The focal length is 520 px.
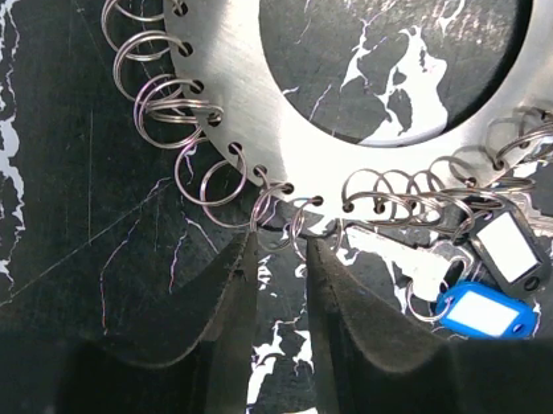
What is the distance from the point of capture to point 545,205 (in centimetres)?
19.3

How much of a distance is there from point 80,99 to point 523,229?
161mm

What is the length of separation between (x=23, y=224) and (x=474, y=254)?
0.525ft

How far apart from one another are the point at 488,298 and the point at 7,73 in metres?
0.143

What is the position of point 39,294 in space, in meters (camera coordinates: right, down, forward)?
(-0.045, 0.016, 0.099)

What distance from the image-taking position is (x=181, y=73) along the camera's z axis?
15.3cm

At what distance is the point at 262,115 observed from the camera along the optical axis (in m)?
0.161

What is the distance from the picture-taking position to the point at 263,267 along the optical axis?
0.188 m

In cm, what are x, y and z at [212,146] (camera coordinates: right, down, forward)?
(-2.1, -2.0, 16.8)

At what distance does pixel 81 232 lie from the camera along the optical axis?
0.174 metres

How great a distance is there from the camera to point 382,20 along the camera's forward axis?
15.8 centimetres

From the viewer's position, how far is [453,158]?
0.177 meters

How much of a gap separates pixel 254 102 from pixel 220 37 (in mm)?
22

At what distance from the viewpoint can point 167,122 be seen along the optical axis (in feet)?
0.533

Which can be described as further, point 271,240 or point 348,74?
point 271,240

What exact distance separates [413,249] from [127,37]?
12.1 centimetres

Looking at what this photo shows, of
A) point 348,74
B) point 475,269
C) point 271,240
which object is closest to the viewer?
point 475,269

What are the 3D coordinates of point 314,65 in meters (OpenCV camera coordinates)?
(0.012, -0.045, 0.162)

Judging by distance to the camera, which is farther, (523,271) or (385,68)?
(523,271)

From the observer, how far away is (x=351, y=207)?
0.178 metres

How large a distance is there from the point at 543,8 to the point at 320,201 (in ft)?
0.308

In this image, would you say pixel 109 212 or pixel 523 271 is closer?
pixel 109 212

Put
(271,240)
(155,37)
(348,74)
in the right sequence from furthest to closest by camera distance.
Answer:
(271,240) > (348,74) > (155,37)
